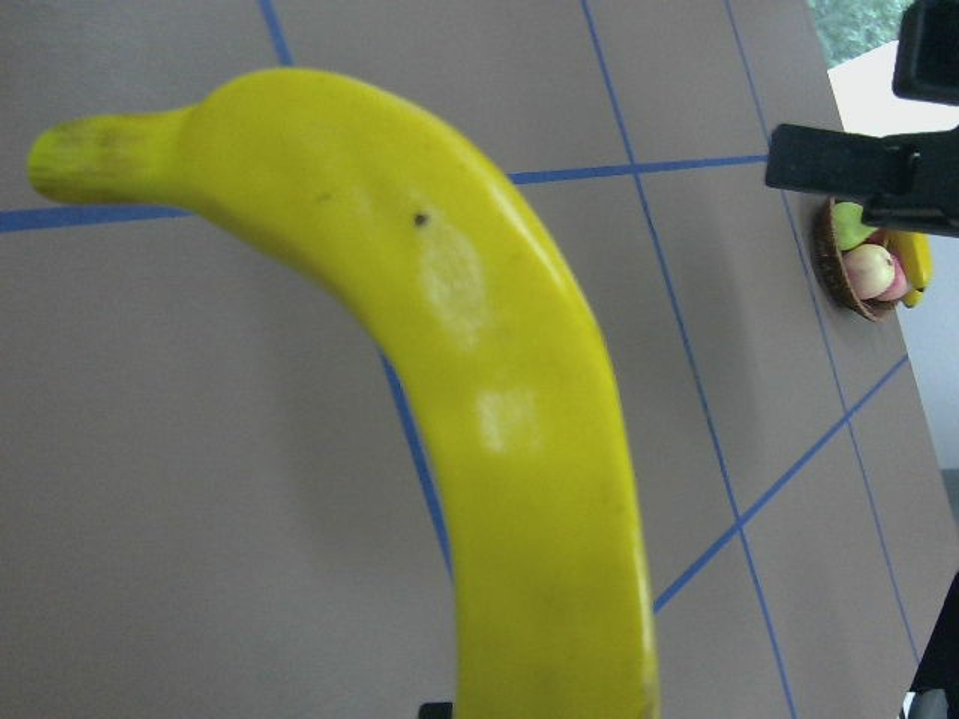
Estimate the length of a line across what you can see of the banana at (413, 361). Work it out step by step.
True size ≈ 12.7 cm
Endpoints: (206, 100), (657, 668)
Apparent size = √((657 - 206)² + (668 - 100)²) = 725 px
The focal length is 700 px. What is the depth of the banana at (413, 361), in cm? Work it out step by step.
Depth = focal length · true size / apparent size = 700 · 12.7 / 725 = 12.3 cm
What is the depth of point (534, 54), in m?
0.65
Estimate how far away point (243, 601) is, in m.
0.38
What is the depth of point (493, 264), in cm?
10.9
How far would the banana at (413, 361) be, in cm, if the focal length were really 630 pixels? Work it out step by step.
Depth = focal length · true size / apparent size = 630 · 12.7 / 725 = 11.0 cm
